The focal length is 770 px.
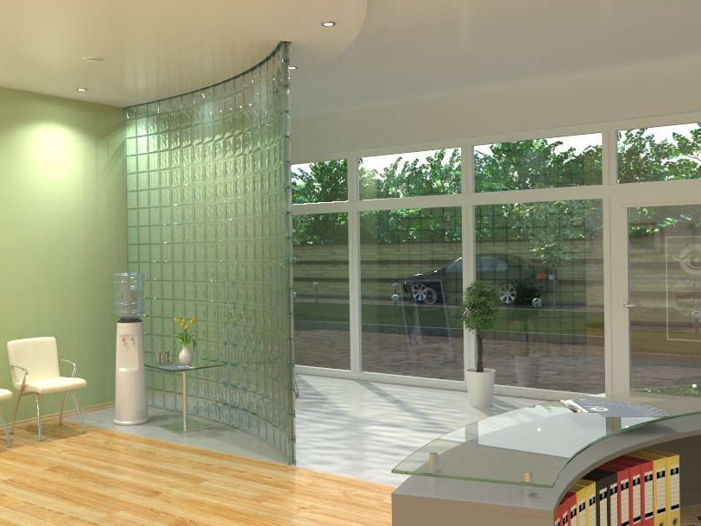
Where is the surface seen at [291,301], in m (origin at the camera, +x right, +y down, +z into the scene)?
(-0.47, 0.31, 6.06)

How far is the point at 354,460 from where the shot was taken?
20.3 ft

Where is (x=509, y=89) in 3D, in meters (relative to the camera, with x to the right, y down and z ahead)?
(1.78, -1.95, 8.65)

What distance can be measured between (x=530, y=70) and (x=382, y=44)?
75.9 inches

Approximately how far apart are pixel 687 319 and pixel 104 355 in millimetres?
6118

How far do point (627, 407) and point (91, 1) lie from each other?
4110 mm

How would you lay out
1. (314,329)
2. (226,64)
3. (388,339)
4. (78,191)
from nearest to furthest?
(226,64) < (78,191) < (388,339) < (314,329)

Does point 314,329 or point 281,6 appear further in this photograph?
point 314,329

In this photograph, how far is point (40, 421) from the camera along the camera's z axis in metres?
6.93

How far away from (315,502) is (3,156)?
467 cm

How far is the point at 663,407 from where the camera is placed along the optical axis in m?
2.69

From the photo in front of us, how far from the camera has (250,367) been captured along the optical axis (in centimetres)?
706

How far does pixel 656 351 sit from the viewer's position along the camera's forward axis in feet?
26.1

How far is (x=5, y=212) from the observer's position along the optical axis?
291 inches

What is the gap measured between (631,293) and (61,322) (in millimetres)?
5950

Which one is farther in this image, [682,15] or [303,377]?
[303,377]

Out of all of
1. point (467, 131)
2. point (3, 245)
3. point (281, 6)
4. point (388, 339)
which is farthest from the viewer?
point (388, 339)

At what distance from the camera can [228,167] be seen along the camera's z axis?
7.36m

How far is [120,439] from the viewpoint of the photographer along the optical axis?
695cm

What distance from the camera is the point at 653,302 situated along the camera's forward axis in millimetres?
7967

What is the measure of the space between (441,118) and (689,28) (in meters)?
3.18

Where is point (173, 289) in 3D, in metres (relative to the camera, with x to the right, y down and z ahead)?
(-1.90, 0.29, 8.11)

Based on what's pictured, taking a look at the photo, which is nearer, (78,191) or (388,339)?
(78,191)
